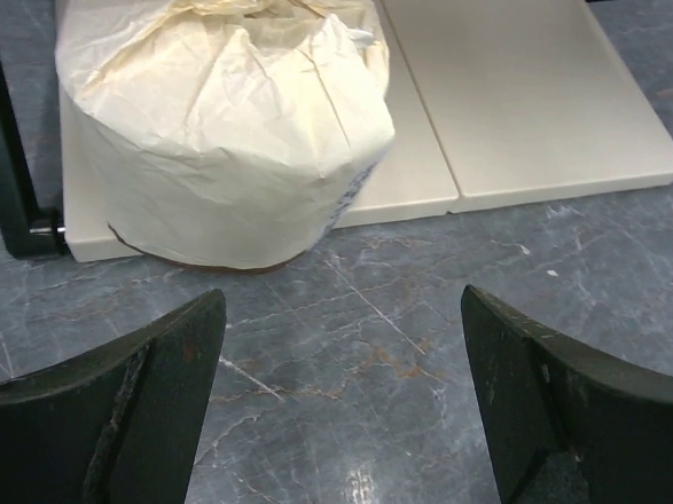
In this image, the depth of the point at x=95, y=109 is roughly 129 mm.
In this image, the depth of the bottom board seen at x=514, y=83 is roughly 354 mm.
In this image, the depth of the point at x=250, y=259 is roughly 198 mm.
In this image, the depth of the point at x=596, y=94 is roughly 374 mm.
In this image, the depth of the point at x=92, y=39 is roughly 134 mm.
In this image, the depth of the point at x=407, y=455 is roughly 248 mm.
